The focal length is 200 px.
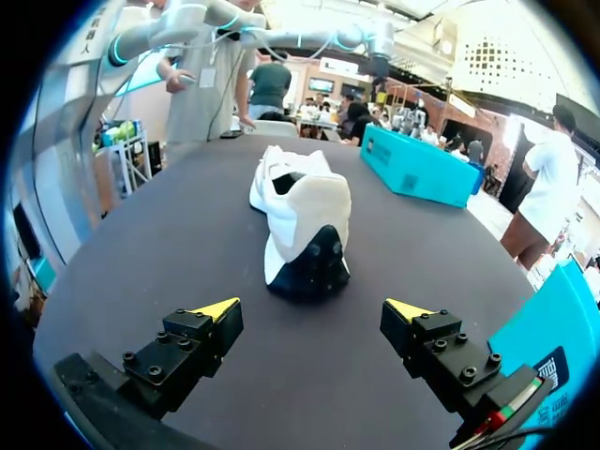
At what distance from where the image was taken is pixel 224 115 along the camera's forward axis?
31.57 inches

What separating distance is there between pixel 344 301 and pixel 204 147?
73.2 centimetres

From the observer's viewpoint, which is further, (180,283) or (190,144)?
(190,144)

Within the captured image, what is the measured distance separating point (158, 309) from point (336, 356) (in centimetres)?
18.2

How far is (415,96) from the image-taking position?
472.4cm

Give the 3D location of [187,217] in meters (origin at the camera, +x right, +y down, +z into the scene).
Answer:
(-0.206, -0.022, 0.277)

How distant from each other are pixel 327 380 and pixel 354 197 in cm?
35.6

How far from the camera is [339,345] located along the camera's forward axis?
15.9 centimetres

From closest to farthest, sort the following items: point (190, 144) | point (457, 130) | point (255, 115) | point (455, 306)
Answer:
1. point (455, 306)
2. point (190, 144)
3. point (255, 115)
4. point (457, 130)

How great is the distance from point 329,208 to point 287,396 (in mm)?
157

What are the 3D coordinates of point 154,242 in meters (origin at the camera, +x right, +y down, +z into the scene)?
(-0.228, 0.017, 0.216)

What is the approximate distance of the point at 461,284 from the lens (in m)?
0.238

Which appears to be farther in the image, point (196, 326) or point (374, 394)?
point (374, 394)

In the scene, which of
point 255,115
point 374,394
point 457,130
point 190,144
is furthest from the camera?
point 457,130

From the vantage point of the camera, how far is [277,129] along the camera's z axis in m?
1.368

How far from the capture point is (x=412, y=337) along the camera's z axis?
2.81 inches

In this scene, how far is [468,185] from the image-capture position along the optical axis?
464mm

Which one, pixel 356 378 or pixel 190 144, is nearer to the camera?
pixel 356 378

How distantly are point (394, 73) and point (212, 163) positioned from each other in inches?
282.01

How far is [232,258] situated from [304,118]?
267.4cm

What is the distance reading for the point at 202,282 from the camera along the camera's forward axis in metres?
0.188

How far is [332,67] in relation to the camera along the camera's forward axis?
4.704 meters

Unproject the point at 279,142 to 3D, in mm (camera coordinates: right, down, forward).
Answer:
(-142, -380, 780)
